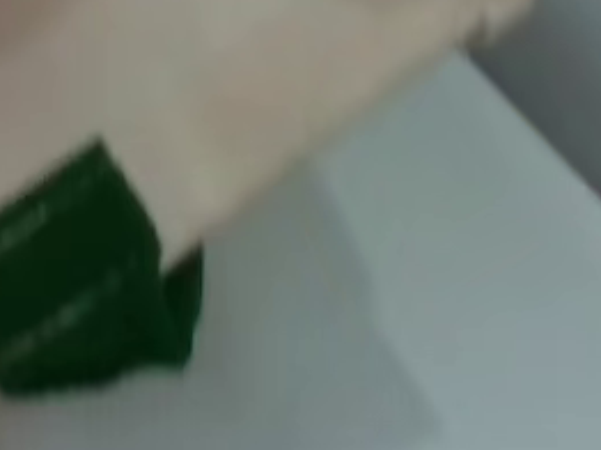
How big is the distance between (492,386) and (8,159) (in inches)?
4.44

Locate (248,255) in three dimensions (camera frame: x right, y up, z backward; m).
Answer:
(-0.011, -0.007, -0.308)

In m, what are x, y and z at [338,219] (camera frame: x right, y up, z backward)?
(0.009, 0.001, -0.324)

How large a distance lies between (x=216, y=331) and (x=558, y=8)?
0.17m

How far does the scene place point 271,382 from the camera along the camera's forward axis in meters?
0.29

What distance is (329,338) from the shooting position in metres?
0.30

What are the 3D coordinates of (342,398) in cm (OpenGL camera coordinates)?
(0.8, -3.5, -28.9)

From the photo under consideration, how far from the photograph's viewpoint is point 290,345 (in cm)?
29.5

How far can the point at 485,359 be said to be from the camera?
307mm

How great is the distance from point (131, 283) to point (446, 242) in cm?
14.6

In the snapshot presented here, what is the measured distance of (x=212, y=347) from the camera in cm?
28.8

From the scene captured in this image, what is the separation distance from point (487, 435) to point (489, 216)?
64mm

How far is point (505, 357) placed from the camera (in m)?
0.31

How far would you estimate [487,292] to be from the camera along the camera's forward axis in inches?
12.64

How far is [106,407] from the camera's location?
272mm

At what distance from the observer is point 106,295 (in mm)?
193

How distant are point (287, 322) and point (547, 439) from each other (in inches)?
2.26
